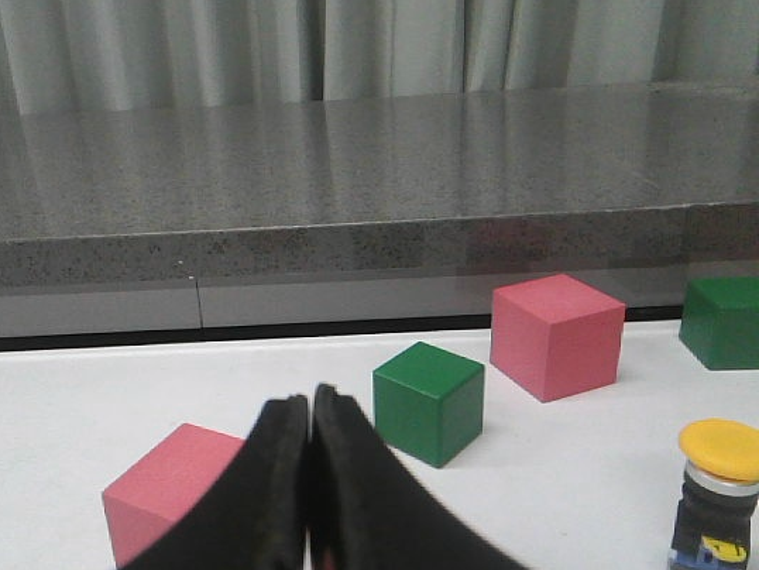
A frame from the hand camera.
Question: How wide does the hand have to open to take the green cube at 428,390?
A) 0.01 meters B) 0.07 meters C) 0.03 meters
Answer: B

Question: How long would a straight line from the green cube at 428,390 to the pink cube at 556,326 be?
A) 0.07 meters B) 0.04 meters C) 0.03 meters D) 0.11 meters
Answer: D

